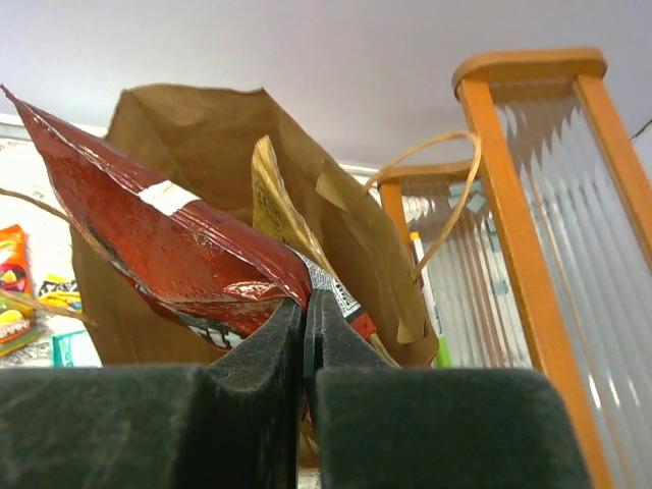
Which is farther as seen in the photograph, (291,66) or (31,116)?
(291,66)

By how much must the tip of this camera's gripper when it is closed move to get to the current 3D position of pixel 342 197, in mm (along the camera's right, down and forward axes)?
(18, -56, 157)

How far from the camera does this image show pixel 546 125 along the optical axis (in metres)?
0.278

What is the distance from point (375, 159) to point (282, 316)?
0.503 metres

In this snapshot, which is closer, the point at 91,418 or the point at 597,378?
the point at 91,418

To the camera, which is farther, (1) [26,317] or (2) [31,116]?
(1) [26,317]

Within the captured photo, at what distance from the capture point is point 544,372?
20.6 centimetres

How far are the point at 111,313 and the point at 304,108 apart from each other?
35.2 cm

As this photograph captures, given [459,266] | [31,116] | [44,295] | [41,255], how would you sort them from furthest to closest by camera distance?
[41,255] → [44,295] → [459,266] → [31,116]

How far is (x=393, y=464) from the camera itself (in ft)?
0.097

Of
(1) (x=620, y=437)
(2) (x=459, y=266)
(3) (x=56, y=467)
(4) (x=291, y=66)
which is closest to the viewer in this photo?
(3) (x=56, y=467)

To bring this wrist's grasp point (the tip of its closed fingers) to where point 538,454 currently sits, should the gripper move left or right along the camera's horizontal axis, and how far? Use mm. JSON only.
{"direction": "right", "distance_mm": 23}

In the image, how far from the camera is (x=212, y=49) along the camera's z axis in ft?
1.498

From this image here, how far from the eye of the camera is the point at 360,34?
1.336 feet

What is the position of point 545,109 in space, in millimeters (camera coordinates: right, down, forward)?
(155, -98, 283)

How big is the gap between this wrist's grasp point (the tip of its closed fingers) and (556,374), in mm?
146

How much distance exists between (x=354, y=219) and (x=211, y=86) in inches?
12.38

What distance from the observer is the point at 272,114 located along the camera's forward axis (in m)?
0.343

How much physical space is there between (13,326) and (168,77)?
35.8 cm

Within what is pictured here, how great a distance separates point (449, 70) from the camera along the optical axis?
42.9cm

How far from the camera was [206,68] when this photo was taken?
0.485m

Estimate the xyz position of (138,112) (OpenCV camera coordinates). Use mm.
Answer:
(-158, -111, 331)

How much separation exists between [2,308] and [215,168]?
1.060ft

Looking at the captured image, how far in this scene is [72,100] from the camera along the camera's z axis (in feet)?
1.914

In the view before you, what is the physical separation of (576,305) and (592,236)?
0.049 m

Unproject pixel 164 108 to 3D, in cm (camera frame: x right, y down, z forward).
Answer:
(-13.8, -11.6, 33.6)

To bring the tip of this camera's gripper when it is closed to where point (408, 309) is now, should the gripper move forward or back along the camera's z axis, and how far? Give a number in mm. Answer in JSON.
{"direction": "forward", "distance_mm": 125}
